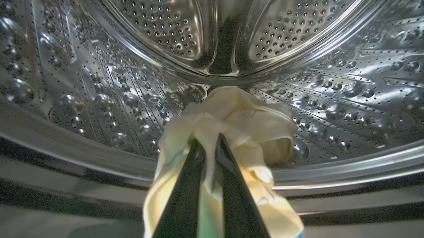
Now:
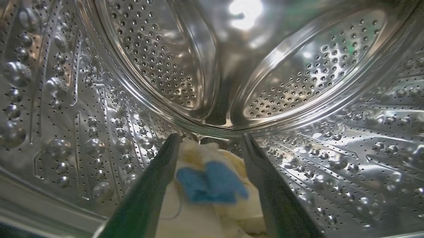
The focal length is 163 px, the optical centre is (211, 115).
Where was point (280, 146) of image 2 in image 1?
[289, 85]
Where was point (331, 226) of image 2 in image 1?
[344, 151]
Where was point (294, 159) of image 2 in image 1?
[305, 95]
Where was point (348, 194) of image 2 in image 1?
[362, 119]
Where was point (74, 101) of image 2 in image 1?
[73, 58]
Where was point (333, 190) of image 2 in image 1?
[346, 118]
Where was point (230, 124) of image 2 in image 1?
[236, 71]
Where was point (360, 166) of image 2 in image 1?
[376, 90]
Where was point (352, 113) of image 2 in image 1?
[369, 35]
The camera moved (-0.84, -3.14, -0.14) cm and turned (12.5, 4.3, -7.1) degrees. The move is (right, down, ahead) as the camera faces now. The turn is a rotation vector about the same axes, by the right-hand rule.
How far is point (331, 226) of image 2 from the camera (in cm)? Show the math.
Same point in image 1: (344, 151)
Lens distortion: too large to triangulate
Estimated depth ≈ 19.0 cm
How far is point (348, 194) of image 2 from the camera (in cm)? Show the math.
Same point in image 1: (362, 119)
Lens distortion: too large to triangulate
Estimated depth ≈ 19.9 cm
